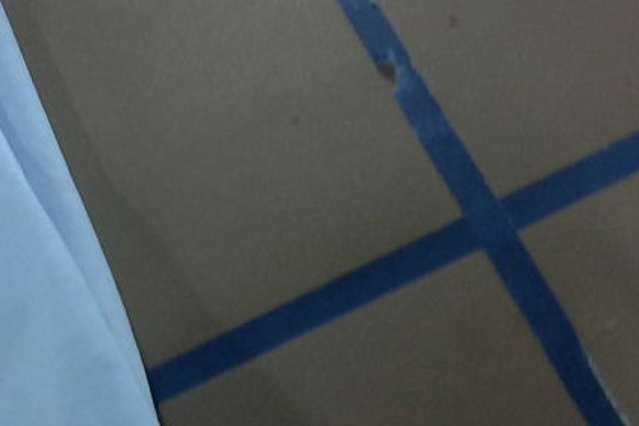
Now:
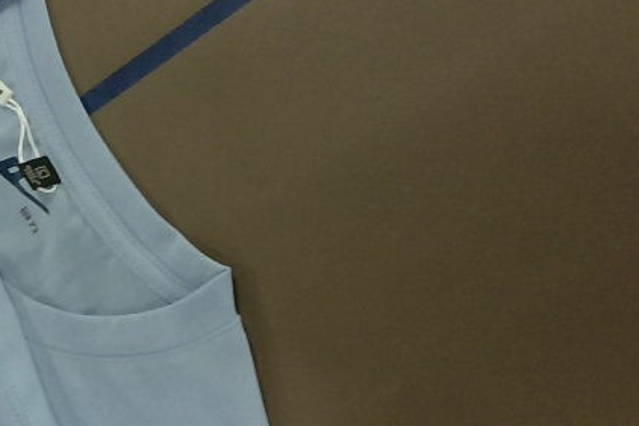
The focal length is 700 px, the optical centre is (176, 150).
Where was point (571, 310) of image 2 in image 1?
out of view
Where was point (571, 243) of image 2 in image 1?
out of view
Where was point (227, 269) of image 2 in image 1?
out of view
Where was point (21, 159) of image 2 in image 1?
out of view
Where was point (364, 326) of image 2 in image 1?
out of view
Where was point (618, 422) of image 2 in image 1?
out of view
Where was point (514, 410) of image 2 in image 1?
out of view
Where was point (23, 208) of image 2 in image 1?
out of view
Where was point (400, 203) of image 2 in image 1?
out of view
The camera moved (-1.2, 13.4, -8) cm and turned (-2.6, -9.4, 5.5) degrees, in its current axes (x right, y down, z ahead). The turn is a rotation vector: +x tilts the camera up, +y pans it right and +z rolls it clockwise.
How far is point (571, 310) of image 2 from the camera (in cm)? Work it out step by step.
Match in image 1: out of view, so can't triangulate
Estimated depth ≈ 23.5 cm
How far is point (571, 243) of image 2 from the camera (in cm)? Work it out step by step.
Match in image 1: out of view, so can't triangulate
Estimated depth ≈ 23.7 cm
